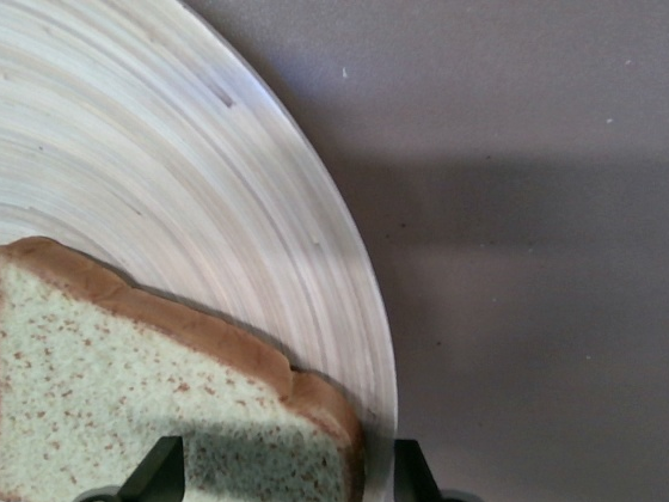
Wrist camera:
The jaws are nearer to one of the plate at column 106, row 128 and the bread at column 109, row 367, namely the bread.
